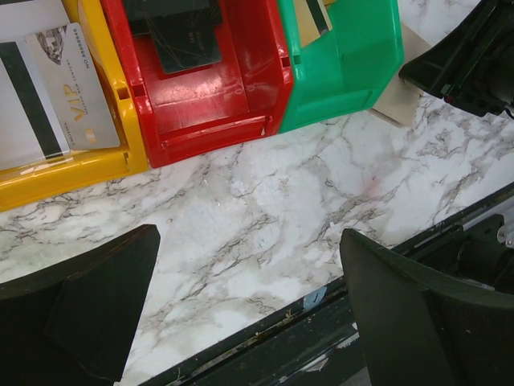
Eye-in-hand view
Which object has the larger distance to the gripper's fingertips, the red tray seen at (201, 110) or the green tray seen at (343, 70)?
The green tray.
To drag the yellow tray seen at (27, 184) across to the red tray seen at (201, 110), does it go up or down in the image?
Up.
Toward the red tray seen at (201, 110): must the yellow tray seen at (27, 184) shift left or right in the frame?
Right.
